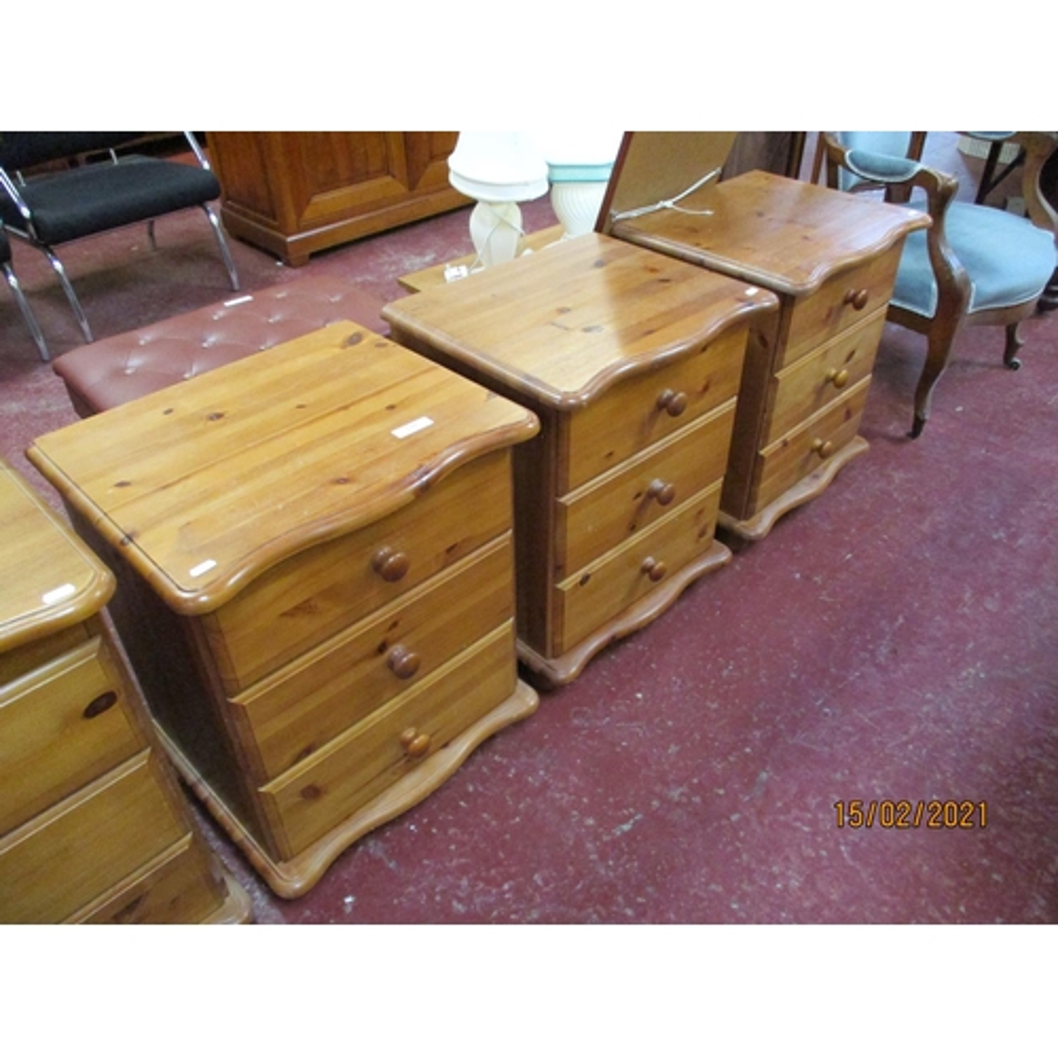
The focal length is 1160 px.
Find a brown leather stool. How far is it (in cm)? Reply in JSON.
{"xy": [210, 339], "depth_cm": 190.9}
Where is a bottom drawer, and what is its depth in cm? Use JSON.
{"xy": [388, 743], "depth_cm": 151.1}
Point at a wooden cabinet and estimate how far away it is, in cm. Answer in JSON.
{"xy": [309, 582], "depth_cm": 128.7}
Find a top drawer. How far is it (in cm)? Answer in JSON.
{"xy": [356, 572], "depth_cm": 133.1}
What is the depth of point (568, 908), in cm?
150.8
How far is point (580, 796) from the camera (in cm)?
163.7
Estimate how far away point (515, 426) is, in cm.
138.9
